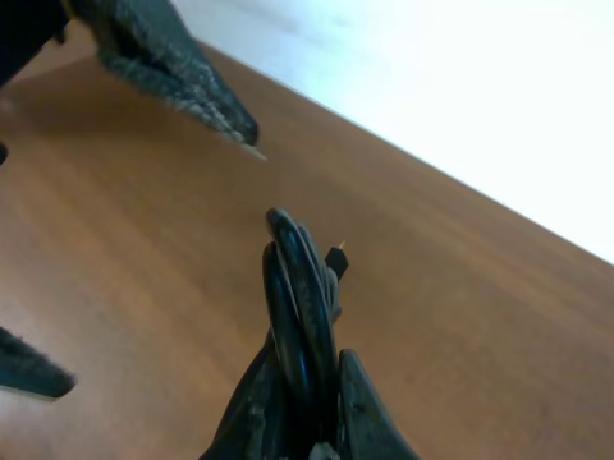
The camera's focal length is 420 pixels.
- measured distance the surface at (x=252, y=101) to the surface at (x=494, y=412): 67.0cm
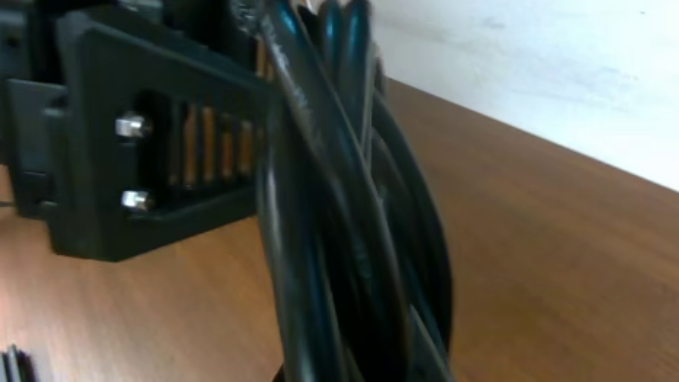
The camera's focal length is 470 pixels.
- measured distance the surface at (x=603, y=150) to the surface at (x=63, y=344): 77.1cm
